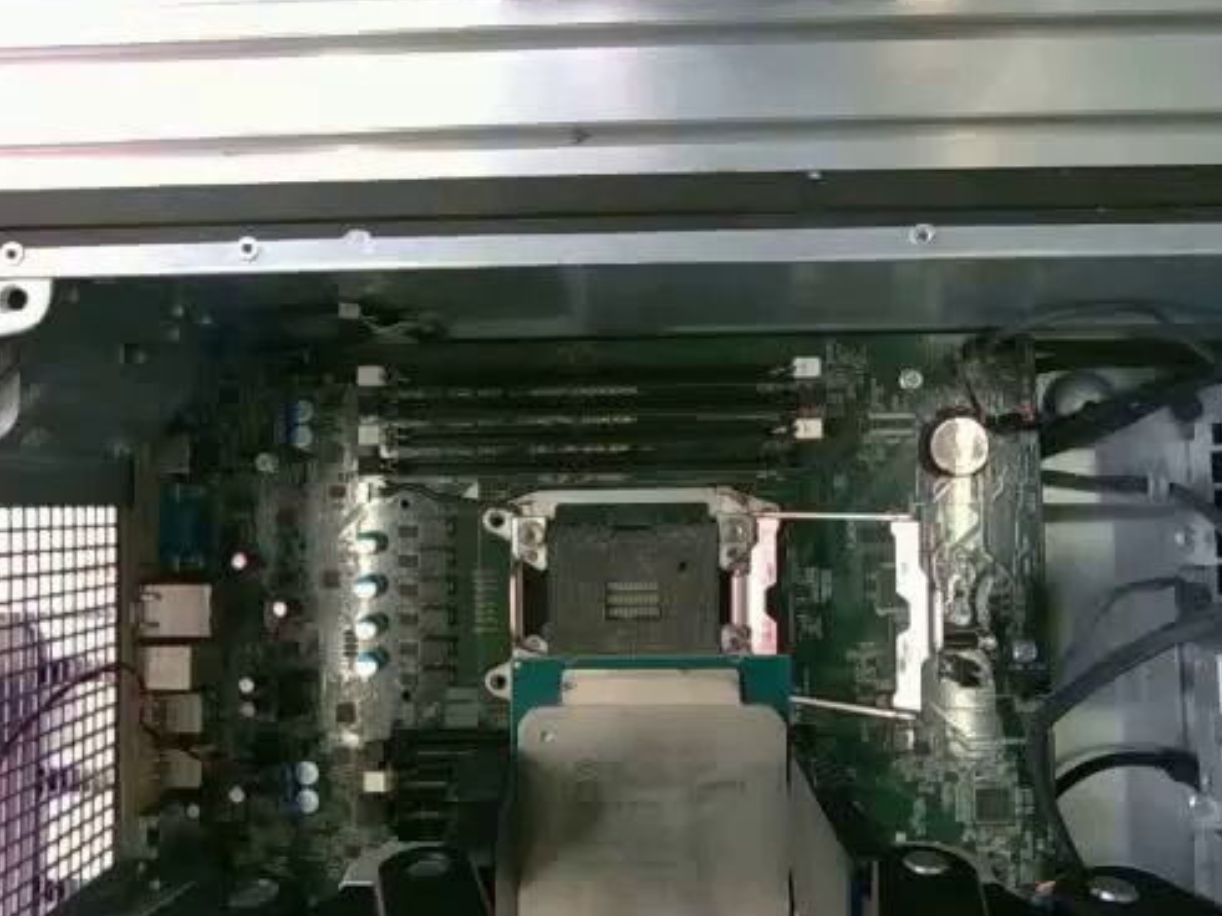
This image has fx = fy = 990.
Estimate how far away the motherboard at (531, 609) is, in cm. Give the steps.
True size ≈ 28.2 cm
Edges: (210, 611), (1038, 606)
Size in pixels = √((1038 - 210)² + (611 - 606)²) = 828 px
Distance from the camera = focal length × true size / size in pixels = 990 × 28.2 / 828 = 33.7 cm
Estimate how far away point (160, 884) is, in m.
0.313
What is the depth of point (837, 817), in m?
0.130
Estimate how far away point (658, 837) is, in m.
0.154
